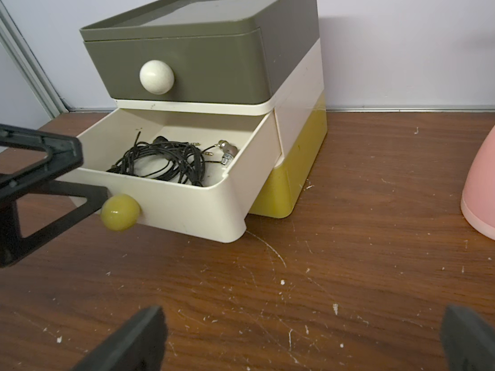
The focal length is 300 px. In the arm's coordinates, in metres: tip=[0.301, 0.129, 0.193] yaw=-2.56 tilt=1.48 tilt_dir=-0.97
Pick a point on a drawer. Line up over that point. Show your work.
Drawer: at (207, 211)
Spot straight below the gripper: below the image
Gap right in the image ≈ -0.081 m
Gap up in the image ≈ 0.130 m
Image right, in the arm's axes = (cos(yaw), sin(yaw)) = (cos(-2.56), sin(-2.56)) = (-0.836, -0.549)
Image up, in the arm's axes = (-sin(yaw), cos(yaw)) = (0.549, -0.836)
Move = gap right × image right + gap up × image up = -0.081 × (-0.836, -0.549) + 0.130 × (0.549, -0.836) = (0.139, -0.064) m
Goal = tip + move = (0.301, 0.129) + (0.139, -0.064) = (0.440, 0.065) m
Distance to move = √(0.139² + (-0.064)²) = 0.153 m
Already lined up (within 0.02 m)? 0.153 ≥ 0.02, so no
